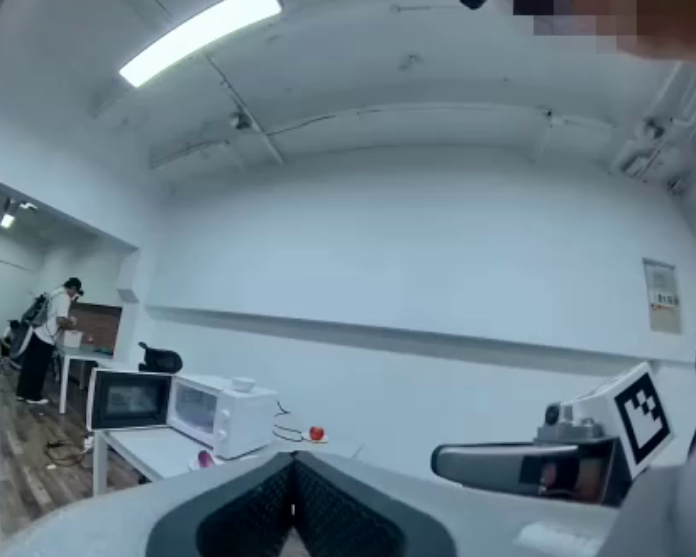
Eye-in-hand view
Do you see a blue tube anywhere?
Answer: nope
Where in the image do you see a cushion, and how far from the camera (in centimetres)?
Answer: No cushion in view, so I can't say.
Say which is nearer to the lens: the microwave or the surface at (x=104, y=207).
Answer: the microwave
